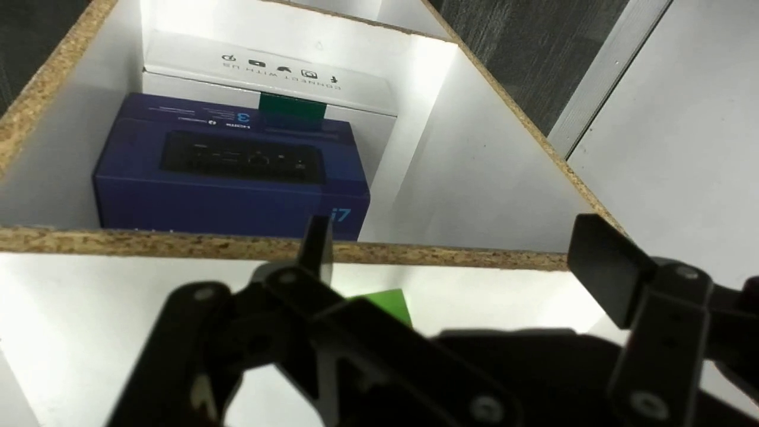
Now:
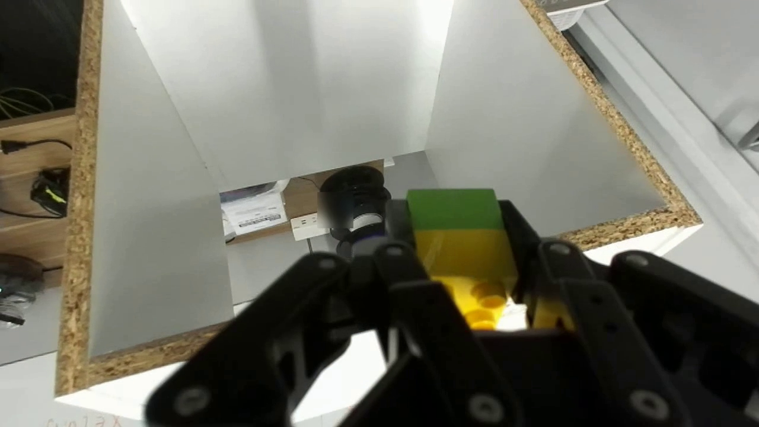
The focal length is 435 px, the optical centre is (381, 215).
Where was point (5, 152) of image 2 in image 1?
out of view
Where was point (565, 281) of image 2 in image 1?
on the gripper
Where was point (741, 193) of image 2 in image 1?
out of view
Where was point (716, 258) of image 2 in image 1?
out of view
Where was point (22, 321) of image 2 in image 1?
out of view
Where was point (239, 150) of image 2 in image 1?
out of view
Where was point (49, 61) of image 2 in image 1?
out of view
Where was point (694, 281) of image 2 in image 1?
on the gripper
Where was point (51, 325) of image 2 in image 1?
out of view
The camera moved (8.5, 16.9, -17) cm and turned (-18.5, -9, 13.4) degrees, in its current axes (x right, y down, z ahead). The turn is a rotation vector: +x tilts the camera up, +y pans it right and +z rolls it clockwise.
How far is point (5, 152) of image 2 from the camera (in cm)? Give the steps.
Match in image 1: out of view, so can't triangulate
Depth by eye ~ 74.7 cm
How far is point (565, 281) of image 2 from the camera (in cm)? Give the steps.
Match in image 1: it moves with the camera, so can't triangulate
Depth by eye ~ 10.3 cm
